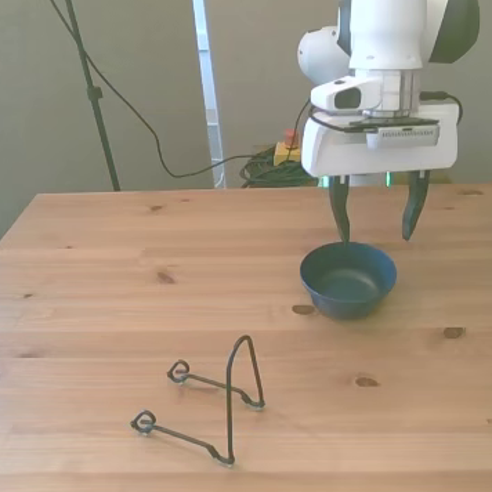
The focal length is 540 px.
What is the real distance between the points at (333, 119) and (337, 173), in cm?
7.1
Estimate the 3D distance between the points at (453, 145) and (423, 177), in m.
0.054
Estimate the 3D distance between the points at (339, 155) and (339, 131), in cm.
2.8
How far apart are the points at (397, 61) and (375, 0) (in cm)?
6.9
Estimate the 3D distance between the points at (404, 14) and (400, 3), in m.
0.012
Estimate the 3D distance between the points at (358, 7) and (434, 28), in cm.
12.1
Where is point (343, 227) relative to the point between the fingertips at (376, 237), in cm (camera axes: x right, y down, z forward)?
-4.7, -1.3, -2.6
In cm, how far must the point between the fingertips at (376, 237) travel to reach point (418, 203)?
6.9
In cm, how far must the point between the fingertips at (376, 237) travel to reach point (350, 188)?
8.4
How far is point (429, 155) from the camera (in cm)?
67.8
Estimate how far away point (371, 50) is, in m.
0.611
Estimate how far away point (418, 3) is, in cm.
59.4
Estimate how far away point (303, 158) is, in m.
0.665
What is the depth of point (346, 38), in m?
0.667
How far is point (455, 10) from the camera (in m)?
0.661
